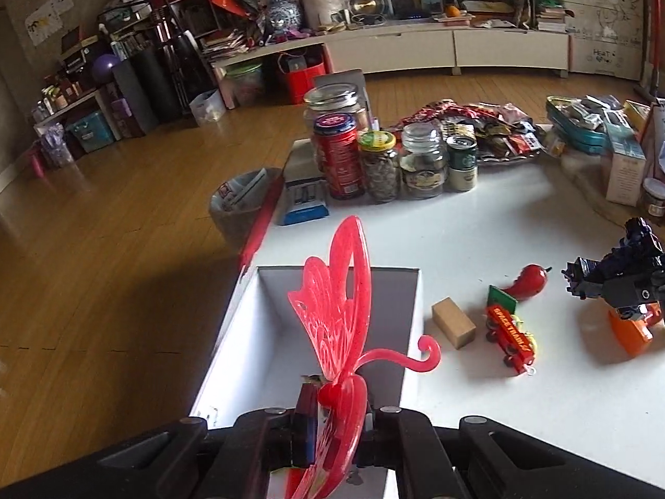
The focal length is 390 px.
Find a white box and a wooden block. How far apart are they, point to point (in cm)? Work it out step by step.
White box: pixel (262, 357), depth ≈ 49.6 cm
Wooden block: pixel (447, 315), depth ≈ 48.1 cm
Offset across the image ≈ 24.4 cm
Depth offset = 49.6 - 48.1 = 1.5 cm
Distance = √(offset across the image² + depth offset²) = √(24.4² + 1.5²) = 24.4 cm
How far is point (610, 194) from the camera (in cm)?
53.7
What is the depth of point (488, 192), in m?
0.678
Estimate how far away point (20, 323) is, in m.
1.262
